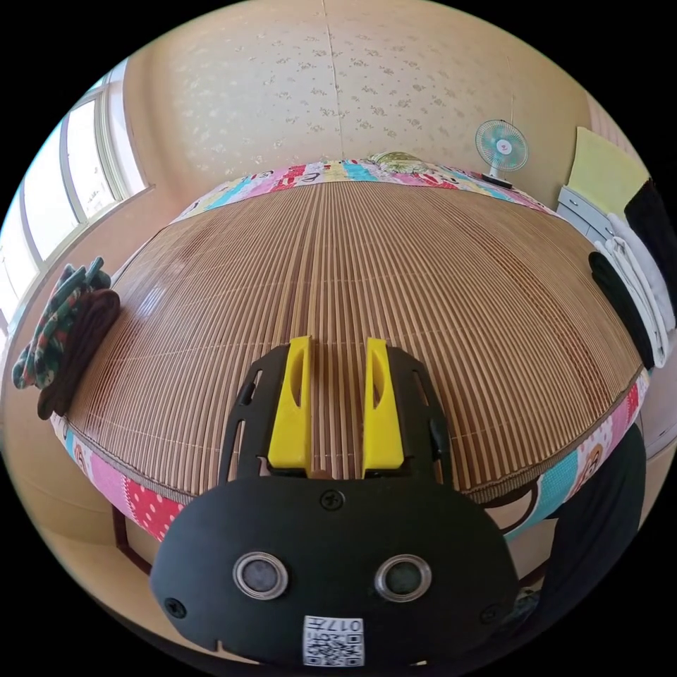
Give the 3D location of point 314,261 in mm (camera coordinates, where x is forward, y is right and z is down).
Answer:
(293, -42, -131)

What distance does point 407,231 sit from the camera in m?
0.345

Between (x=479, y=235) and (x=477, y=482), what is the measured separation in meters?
0.469

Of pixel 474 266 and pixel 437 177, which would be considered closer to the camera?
pixel 474 266

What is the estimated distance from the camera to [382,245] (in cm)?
31.2

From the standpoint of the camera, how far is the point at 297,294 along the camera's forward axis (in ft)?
0.824

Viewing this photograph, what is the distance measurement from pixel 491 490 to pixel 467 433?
5.7 centimetres

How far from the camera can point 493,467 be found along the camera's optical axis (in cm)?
11.7

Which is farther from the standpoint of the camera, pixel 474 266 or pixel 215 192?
pixel 215 192

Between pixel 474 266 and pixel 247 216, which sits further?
pixel 247 216

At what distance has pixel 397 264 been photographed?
10.85 inches

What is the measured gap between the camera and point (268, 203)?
0.546 m

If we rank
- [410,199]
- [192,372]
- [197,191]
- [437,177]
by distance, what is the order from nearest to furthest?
1. [192,372]
2. [410,199]
3. [437,177]
4. [197,191]

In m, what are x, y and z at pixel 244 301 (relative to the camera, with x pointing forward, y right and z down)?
(0.254, -0.136, -0.062)

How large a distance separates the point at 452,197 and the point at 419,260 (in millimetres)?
533

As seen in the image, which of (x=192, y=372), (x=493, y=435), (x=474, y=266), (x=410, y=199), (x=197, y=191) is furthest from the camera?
(x=197, y=191)

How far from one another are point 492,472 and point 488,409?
0.057 m

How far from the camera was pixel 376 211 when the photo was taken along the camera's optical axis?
419 mm

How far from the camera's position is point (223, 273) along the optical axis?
308 millimetres

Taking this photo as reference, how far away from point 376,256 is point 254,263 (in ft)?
0.682

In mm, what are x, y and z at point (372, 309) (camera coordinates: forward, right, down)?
(229, 36, -43)

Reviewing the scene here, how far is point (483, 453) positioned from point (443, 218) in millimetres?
509

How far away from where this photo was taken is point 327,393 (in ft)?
0.568
